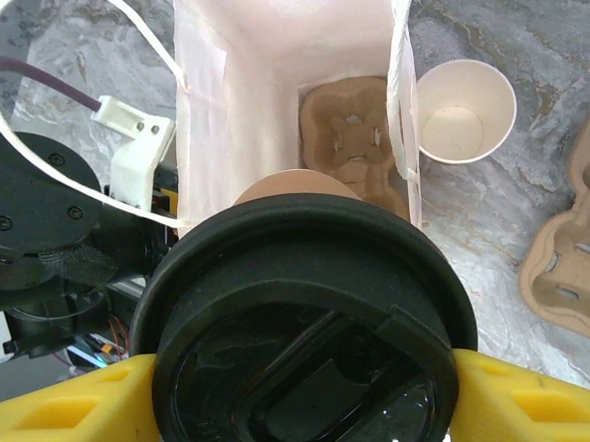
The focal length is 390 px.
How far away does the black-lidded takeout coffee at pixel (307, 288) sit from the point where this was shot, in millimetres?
Maybe 72 mm.
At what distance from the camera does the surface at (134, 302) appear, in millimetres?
Around 523 mm.
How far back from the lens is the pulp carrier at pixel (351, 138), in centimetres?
The pulp carrier at pixel (351, 138) sits about 42.3 cm away.
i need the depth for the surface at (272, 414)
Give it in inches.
About 3.4 in.
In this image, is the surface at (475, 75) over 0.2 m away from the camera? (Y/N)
Y
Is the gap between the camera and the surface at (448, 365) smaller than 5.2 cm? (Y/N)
N
